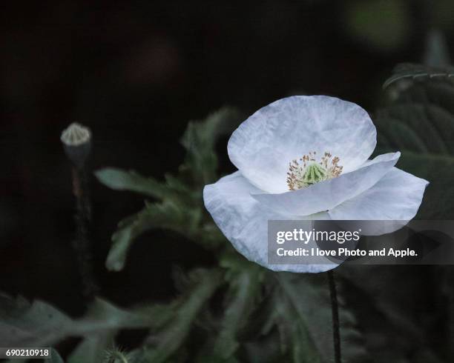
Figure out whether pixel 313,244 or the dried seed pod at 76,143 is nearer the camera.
Pixel 313,244 is nearer the lens.
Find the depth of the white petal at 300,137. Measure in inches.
The white petal at 300,137 sits about 12.6in away.
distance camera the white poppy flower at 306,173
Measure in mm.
It's 325mm away.
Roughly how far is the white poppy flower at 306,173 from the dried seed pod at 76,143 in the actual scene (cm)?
It comes to 8.3cm.
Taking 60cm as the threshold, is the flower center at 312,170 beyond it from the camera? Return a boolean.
false
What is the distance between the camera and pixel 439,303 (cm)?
Its depth is about 41.0cm.
